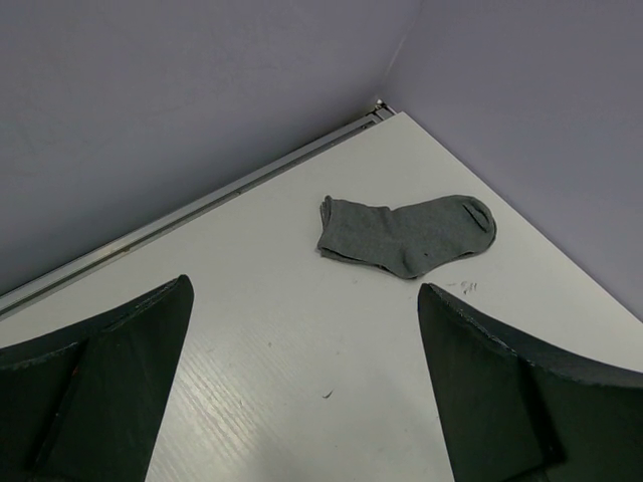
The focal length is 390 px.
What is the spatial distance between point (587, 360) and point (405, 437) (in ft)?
1.020

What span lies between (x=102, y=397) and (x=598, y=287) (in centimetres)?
59.9

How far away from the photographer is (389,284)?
1.416 feet

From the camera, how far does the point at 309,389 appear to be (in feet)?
1.151

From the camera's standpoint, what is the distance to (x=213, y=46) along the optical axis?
1.048 ft

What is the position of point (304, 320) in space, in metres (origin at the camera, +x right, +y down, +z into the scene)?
(-0.015, 0.075, 0.384)

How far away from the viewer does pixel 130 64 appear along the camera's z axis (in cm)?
27.8

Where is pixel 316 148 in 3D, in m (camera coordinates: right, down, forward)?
(-0.004, -0.132, 0.543)

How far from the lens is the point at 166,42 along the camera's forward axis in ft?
0.937

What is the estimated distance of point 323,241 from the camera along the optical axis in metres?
0.425

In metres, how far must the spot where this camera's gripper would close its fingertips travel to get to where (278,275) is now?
0.256

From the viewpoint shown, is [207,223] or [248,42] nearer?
[248,42]

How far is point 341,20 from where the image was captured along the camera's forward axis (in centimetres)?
41.6

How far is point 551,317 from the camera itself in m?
0.469

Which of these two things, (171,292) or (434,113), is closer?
(171,292)

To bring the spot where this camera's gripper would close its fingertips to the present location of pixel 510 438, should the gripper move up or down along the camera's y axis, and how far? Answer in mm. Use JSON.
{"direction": "down", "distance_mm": 21}

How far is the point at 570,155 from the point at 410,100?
233 millimetres

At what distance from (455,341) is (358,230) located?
1.109 feet

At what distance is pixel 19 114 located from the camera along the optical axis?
0.822 feet

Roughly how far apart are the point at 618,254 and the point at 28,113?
618 mm

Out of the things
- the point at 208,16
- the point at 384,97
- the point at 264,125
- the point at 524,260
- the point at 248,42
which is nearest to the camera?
the point at 208,16

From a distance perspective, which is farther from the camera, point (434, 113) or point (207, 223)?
point (434, 113)

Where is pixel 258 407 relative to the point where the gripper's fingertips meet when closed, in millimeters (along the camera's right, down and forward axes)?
(-46, 121, 182)

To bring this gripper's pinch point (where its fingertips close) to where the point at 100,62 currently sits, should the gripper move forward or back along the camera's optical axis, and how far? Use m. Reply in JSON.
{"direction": "forward", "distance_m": 0.112}

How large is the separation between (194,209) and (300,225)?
12.1cm

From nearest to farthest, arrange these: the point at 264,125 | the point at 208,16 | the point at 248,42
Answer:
the point at 208,16
the point at 248,42
the point at 264,125

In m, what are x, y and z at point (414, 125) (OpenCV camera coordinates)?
(0.143, -0.180, 0.595)
